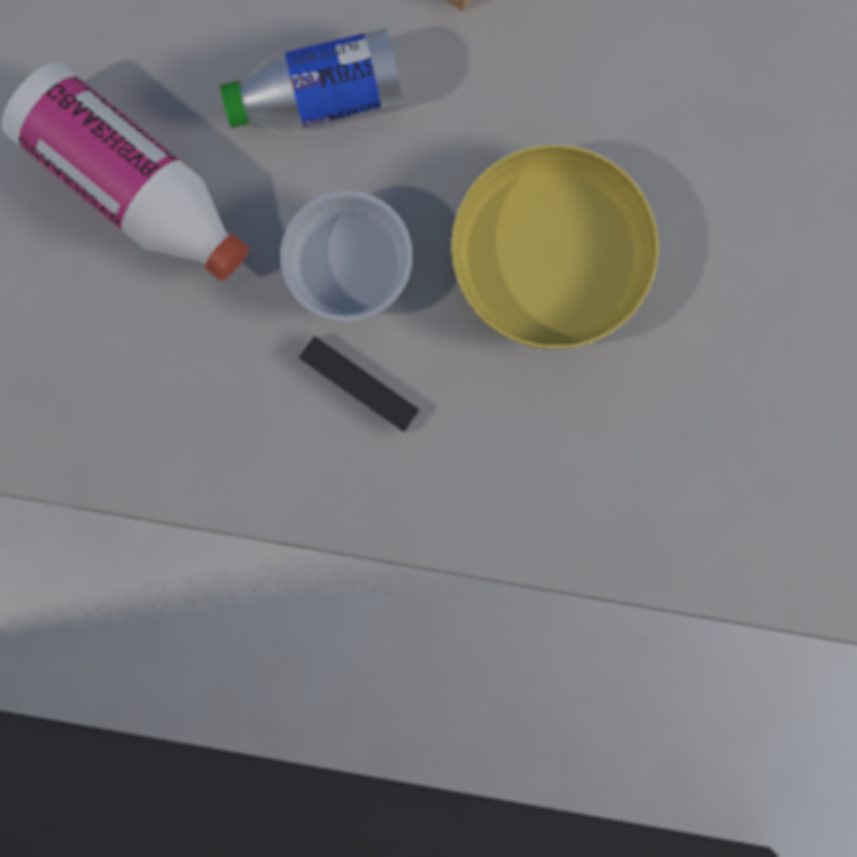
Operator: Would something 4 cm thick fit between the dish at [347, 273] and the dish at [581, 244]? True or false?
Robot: false
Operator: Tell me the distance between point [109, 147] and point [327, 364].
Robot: roughly 20 cm
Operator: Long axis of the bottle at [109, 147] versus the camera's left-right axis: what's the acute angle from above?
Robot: roughly 40°
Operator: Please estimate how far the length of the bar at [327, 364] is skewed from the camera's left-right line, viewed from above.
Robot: roughly 35°
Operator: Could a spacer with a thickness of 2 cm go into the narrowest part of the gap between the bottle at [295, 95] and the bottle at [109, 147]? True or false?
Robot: true
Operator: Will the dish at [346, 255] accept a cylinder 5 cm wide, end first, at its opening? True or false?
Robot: true
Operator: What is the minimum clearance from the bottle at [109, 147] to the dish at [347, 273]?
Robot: roughly 2 cm
